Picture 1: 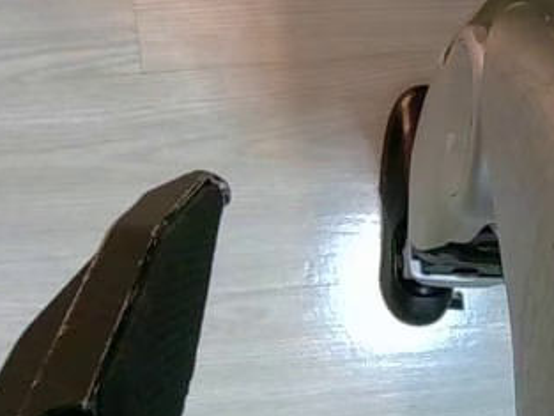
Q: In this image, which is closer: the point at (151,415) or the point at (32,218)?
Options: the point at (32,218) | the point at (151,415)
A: the point at (151,415)
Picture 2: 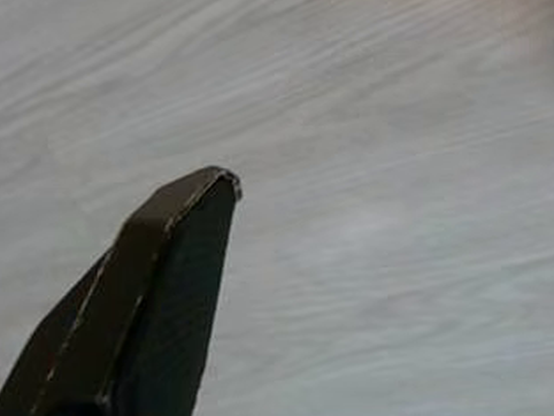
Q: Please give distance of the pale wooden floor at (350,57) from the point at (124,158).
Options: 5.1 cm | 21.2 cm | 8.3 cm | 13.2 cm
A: 21.2 cm
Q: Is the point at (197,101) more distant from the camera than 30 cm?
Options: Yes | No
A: Yes
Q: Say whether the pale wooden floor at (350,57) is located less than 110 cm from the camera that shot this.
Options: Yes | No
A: Yes
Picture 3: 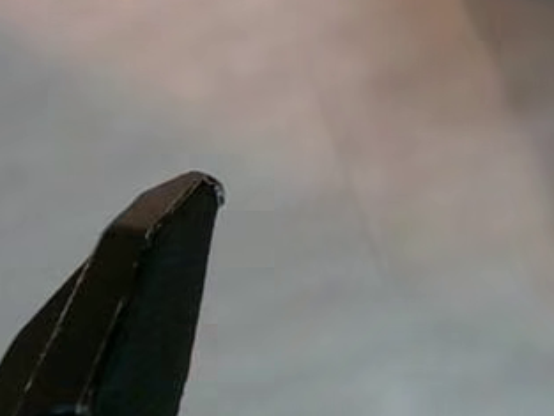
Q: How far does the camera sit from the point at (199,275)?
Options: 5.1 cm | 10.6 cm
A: 10.6 cm
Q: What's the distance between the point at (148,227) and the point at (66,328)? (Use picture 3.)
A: 1.6 cm.
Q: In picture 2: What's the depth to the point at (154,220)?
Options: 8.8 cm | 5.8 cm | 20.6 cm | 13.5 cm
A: 8.8 cm
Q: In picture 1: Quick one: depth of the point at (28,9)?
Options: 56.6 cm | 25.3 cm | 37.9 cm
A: 56.6 cm
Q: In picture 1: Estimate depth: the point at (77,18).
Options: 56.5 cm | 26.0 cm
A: 56.5 cm
